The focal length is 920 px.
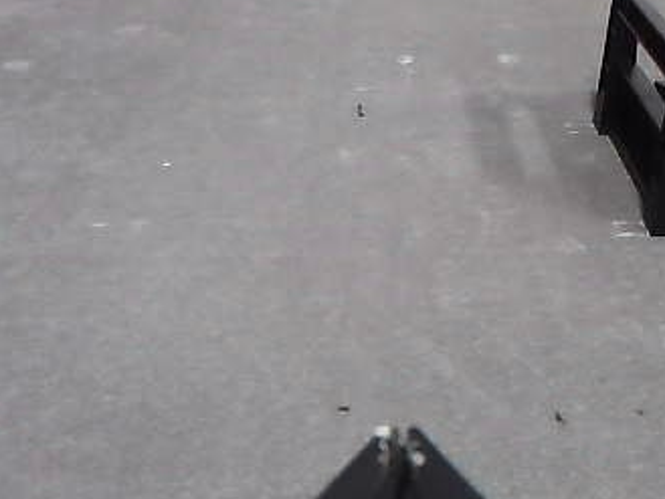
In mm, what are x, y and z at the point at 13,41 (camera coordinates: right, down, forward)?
(-211, -138, 633)

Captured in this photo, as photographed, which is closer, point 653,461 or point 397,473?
point 397,473

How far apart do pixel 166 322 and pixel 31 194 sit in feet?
0.43

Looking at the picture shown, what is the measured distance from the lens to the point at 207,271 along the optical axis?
398 mm

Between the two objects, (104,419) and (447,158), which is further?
(447,158)

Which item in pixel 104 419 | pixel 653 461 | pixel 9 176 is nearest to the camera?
pixel 653 461

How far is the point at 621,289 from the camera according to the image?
382 millimetres

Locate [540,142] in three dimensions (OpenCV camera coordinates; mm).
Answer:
(115, -59, 501)

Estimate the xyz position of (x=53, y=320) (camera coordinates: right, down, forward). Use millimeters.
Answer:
(-109, 28, 371)

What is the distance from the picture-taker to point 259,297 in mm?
381

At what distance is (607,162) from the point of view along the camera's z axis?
479mm

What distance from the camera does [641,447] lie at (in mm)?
304

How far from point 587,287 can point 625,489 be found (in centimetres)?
11.4

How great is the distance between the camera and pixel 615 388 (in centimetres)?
32.9

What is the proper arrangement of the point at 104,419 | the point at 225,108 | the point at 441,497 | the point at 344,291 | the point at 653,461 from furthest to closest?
1. the point at 225,108
2. the point at 344,291
3. the point at 104,419
4. the point at 653,461
5. the point at 441,497

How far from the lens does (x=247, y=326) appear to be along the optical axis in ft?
1.20

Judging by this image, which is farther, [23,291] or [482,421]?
[23,291]

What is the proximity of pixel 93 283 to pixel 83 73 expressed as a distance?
233 mm

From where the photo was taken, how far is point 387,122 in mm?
522

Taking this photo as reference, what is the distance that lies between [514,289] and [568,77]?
23.9 centimetres

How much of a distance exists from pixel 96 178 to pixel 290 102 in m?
0.13

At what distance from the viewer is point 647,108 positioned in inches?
16.92

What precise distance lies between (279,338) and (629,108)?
0.23 metres
